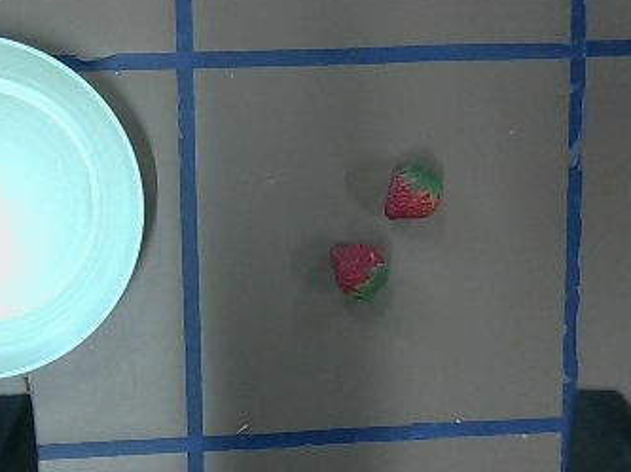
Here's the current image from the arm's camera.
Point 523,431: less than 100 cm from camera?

yes

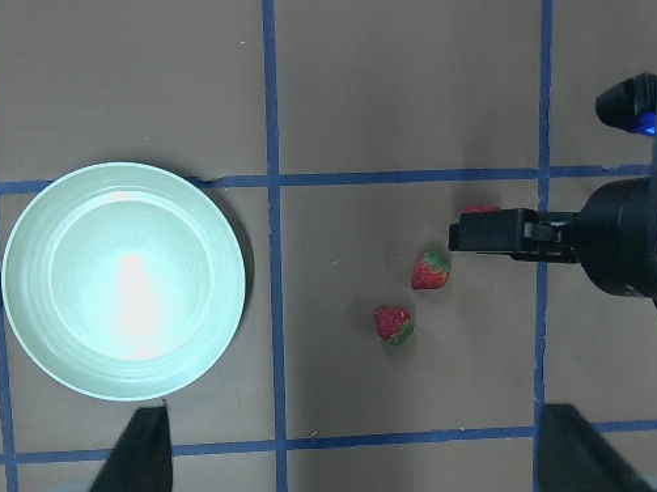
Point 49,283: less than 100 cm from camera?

yes

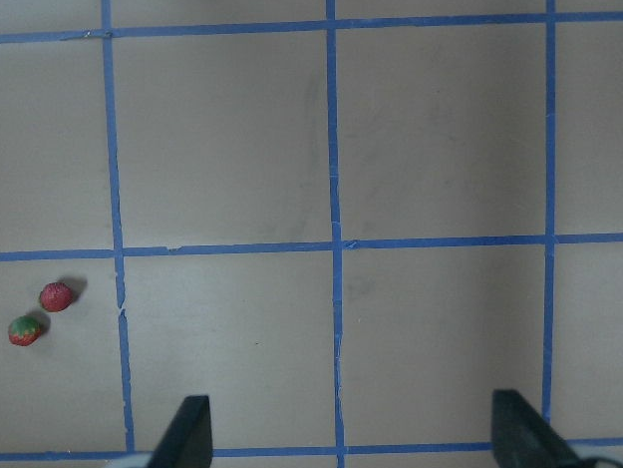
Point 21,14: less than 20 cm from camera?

no

